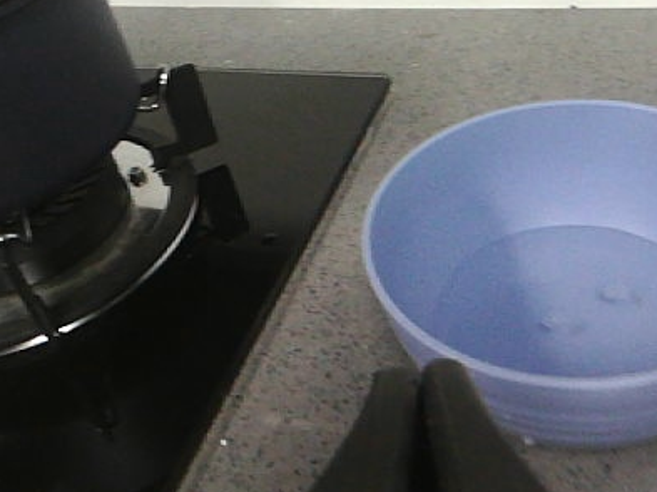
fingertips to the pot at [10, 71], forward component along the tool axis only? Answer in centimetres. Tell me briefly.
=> Roughly 21.2 cm.
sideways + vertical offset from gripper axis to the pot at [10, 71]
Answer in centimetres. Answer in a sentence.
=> The offset is 15.4 cm to the left and 0.8 cm up.
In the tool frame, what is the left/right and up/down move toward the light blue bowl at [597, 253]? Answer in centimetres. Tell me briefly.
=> Shift 7.5 cm to the right and 7.1 cm down.
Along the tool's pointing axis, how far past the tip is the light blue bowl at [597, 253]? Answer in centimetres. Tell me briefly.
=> 21.9 cm forward.
